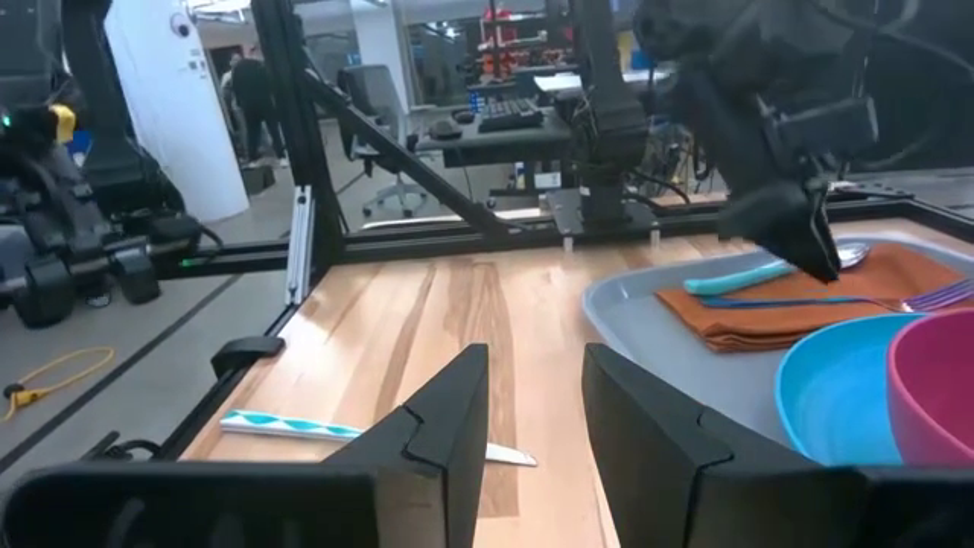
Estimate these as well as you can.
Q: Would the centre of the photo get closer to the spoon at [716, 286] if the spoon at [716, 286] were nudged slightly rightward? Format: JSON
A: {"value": "no"}
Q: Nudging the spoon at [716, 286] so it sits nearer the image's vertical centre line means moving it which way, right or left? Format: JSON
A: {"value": "left"}
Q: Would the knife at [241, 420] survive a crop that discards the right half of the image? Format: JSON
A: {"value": "yes"}
